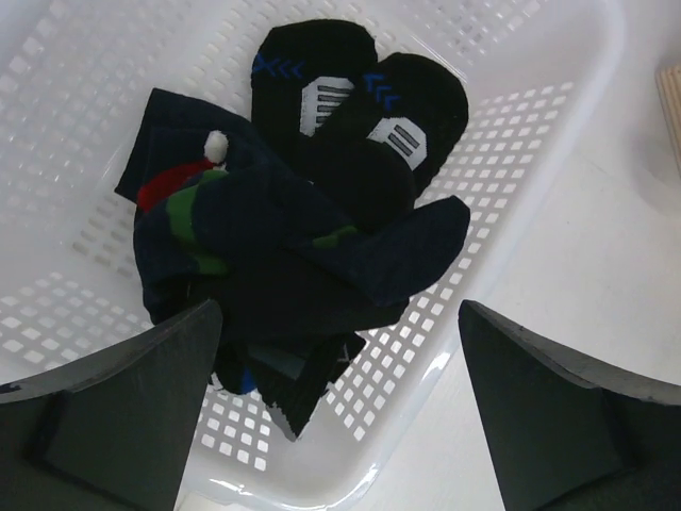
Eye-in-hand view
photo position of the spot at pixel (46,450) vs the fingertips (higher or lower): lower
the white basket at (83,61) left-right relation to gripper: left
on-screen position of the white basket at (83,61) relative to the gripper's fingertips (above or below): above
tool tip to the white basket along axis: 13.5 centimetres
